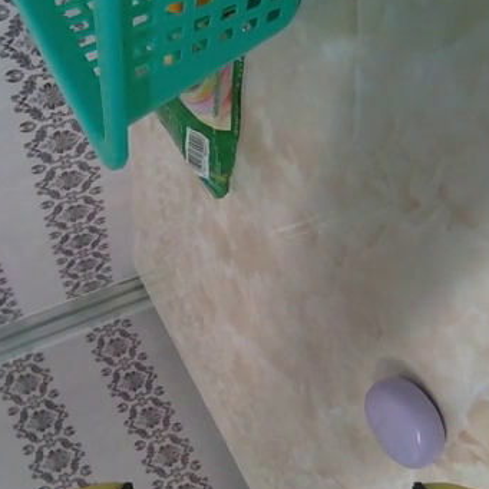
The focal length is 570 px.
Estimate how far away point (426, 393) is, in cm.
28.8
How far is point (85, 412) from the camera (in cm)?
78.9
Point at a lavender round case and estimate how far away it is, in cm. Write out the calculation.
Position in the image: (405, 422)
Endpoints: (385, 379), (428, 465)
Size in pixels = √((428 - 385)² + (465 - 379)²) = 96 px
Real size ≈ 4.7 cm
Depth = focal length · real size / size in pixels = 570 · 4.7 / 96 = 27.9 cm
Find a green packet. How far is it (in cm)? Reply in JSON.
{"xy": [207, 141], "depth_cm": 36.3}
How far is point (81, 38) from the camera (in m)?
0.276
